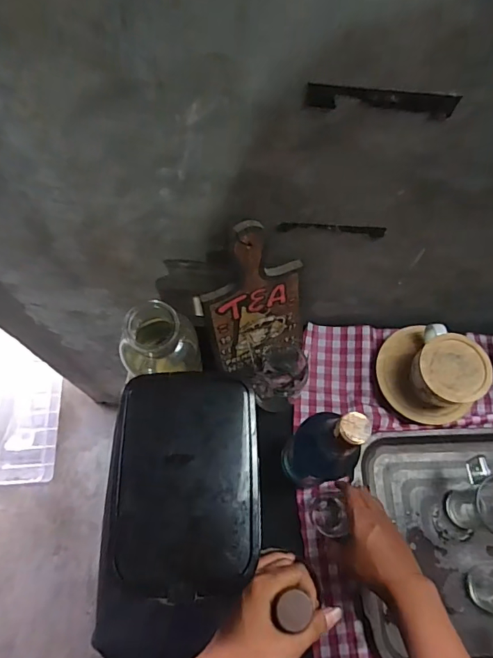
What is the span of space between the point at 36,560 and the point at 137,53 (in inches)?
55.75

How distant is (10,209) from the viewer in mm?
514

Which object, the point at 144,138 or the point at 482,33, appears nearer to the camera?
the point at 482,33

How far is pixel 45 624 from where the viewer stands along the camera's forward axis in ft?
4.169

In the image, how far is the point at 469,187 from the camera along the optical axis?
44.6 centimetres

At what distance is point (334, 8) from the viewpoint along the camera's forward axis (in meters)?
0.287

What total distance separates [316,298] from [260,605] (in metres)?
0.424

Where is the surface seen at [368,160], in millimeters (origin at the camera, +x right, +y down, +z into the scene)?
(116, -160, 421)

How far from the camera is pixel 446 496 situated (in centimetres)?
66.7

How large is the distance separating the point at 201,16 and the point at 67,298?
0.544 meters

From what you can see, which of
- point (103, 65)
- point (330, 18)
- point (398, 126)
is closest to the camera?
point (330, 18)

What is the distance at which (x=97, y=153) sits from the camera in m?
0.428

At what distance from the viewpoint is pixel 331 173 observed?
0.437 metres

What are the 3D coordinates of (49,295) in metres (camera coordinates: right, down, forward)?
(-0.318, -0.055, 0.733)

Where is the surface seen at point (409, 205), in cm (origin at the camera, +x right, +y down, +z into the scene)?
(17.7, -13.4, 48.1)

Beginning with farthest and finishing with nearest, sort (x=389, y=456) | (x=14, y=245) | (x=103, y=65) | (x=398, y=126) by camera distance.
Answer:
(x=389, y=456), (x=14, y=245), (x=398, y=126), (x=103, y=65)

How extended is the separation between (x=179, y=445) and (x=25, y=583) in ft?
3.874

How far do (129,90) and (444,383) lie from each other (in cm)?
51.9

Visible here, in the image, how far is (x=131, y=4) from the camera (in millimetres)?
295

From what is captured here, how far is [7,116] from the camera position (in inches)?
15.23

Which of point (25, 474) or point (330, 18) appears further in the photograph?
point (25, 474)

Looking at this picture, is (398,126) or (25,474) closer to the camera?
(398,126)

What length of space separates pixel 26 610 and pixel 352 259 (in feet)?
4.351
